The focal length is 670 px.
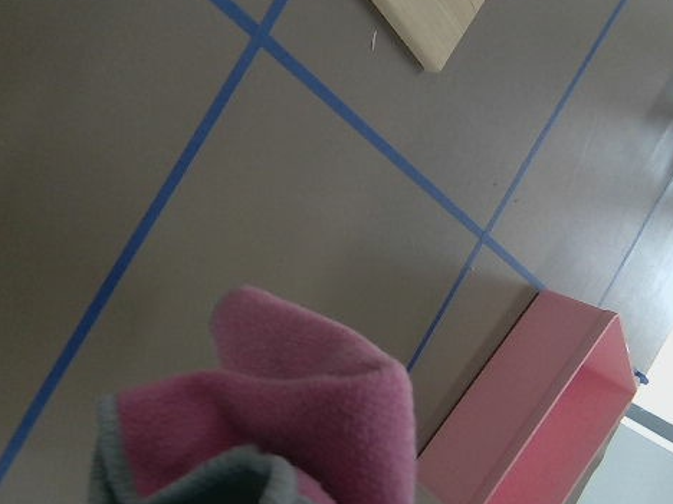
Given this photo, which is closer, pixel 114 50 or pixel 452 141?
pixel 114 50

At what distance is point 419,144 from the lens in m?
0.61

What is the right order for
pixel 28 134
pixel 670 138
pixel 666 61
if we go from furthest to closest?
1. pixel 670 138
2. pixel 666 61
3. pixel 28 134

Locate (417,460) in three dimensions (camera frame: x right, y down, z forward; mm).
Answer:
(99, 254, 830)

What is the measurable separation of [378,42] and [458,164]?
17.9cm

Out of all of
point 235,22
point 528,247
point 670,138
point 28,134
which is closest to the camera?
point 28,134

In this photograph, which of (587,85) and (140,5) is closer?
(140,5)

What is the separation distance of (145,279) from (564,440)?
75.2 centimetres

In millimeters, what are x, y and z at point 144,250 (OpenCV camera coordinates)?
(-133, -1, 460)

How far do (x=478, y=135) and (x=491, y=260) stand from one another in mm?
172

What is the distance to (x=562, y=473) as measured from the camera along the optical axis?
97.8cm

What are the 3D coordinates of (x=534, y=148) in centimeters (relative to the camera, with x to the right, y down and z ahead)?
(22.1, -11.6, 75.0)

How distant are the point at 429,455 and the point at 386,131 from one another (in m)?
0.44

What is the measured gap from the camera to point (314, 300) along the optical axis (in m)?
0.60

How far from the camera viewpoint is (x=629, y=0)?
30.21 inches

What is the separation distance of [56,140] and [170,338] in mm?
179

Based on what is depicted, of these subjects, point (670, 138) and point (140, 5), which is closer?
point (140, 5)

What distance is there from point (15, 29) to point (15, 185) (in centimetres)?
8.9

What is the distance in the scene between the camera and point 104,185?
422 millimetres

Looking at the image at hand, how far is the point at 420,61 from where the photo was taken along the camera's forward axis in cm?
56.6

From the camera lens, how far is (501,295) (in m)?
0.83

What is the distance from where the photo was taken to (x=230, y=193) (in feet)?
1.61

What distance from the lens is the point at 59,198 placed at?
40.5 centimetres
